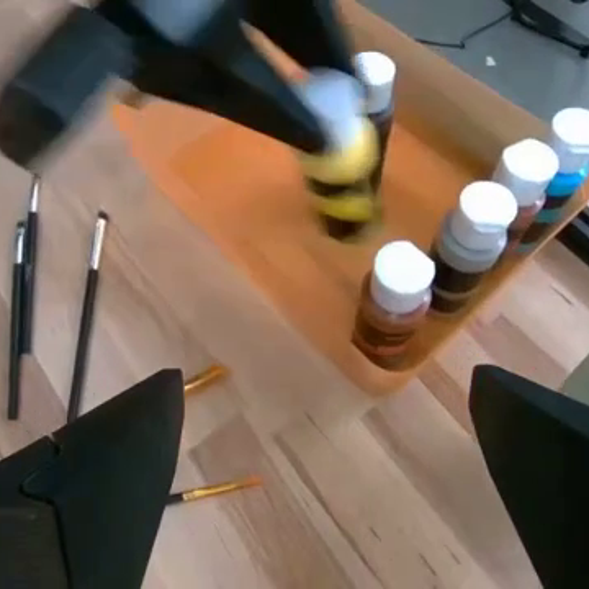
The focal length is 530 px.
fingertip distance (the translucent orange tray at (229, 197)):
28.8 cm
